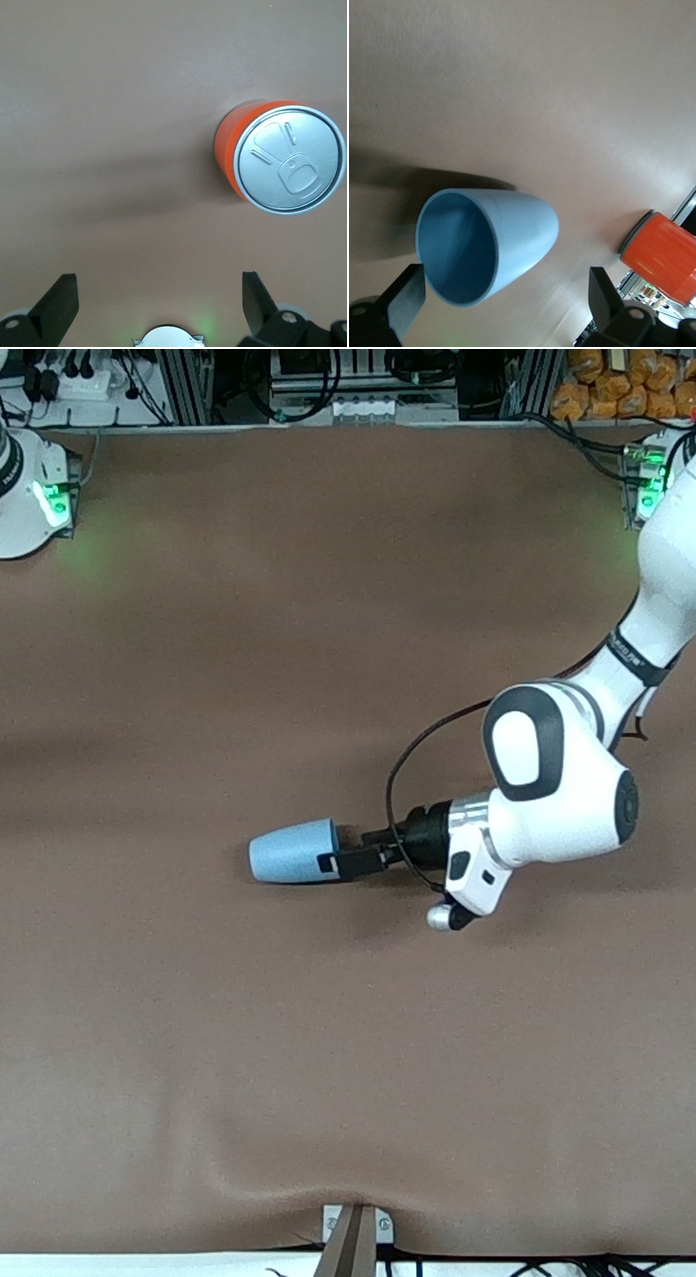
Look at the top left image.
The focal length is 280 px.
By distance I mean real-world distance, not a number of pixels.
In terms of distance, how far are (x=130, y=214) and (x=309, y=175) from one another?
15.75 inches

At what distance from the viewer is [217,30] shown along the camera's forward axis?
558mm

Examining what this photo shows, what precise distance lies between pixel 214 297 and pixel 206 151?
14.47 inches

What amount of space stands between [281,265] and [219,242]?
0.16 metres

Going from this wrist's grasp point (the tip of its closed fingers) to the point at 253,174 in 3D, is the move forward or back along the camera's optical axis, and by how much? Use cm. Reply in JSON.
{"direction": "forward", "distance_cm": 24.8}

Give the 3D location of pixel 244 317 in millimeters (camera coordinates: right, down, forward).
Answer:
(181, 367, 701)

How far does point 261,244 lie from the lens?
0.66m

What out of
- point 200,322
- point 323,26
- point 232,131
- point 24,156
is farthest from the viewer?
point 200,322

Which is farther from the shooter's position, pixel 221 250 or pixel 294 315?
pixel 221 250

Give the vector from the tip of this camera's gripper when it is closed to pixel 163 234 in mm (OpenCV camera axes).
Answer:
(-15, 84, 498)

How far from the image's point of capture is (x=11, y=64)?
591 mm

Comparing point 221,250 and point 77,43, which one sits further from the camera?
point 221,250

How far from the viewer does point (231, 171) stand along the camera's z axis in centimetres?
43.0

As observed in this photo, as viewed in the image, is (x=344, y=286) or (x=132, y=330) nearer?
(x=344, y=286)

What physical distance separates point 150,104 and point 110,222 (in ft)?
0.94

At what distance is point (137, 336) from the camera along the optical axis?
28.70 inches

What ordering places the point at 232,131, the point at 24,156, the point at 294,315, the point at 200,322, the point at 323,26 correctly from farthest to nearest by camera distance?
1. the point at 200,322
2. the point at 24,156
3. the point at 323,26
4. the point at 232,131
5. the point at 294,315

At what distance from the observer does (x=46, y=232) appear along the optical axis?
0.67 meters

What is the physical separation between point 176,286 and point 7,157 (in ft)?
1.63

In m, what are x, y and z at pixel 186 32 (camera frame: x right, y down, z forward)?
(0.026, -0.285, 0.562)

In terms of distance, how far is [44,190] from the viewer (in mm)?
650

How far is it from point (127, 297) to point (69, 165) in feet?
1.18

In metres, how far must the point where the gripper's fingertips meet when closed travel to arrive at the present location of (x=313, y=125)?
0.33

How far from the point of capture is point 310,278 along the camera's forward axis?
66.9cm

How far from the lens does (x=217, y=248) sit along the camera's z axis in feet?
2.17

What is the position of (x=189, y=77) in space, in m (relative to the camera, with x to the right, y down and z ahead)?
(0.032, -0.201, 0.581)

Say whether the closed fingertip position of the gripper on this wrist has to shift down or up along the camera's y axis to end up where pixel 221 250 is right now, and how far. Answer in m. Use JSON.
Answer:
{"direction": "down", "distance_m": 0.125}
